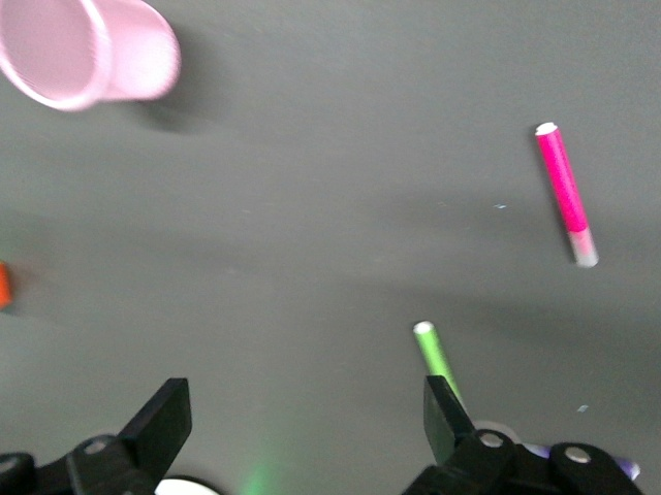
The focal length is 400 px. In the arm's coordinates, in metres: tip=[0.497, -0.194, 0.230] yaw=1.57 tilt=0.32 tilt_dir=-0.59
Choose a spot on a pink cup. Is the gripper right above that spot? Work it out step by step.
Pink cup: at (84, 46)
Spot straight below the gripper: (367, 230)
Error right in the image ≈ -0.249 m
Error up in the image ≈ 0.168 m
Image right, in the arm's axes = (cos(yaw), sin(yaw)) = (cos(1.57), sin(1.57)) = (0.001, 1.000)
Image up, in the arm's axes = (-sin(yaw), cos(yaw)) = (-1.000, 0.001)
Move = error right × image right + error up × image up = -0.249 × (0.001, 1.000) + 0.168 × (-1.000, 0.001) = (-0.168, -0.249) m
Target = tip + move = (0.497, -0.194) + (-0.168, -0.249) = (0.329, -0.443) m
Length of the move = √((-0.168)² + (-0.249)²) = 0.300 m
Lined up (within 0.02 m)? 0.300 ≥ 0.02, so no
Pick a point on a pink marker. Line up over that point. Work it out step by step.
Pink marker: at (564, 191)
Spot straight below the gripper: (367, 230)
Error right in the image ≈ 0.166 m
Error up in the image ≈ 0.044 m
Image right, in the arm's axes = (cos(yaw), sin(yaw)) = (cos(1.57), sin(1.57)) = (0.001, 1.000)
Image up, in the arm's axes = (-sin(yaw), cos(yaw)) = (-1.000, 0.001)
Move = error right × image right + error up × image up = 0.166 × (0.001, 1.000) + 0.044 × (-1.000, 0.001) = (-0.044, 0.166) m
Target = tip + move = (0.497, -0.194) + (-0.044, 0.166) = (0.453, -0.028) m
Length of the move = √((-0.044)² + 0.166²) = 0.172 m
Lined up before moving (within 0.02 m)? 0.172 ≥ 0.02, so no
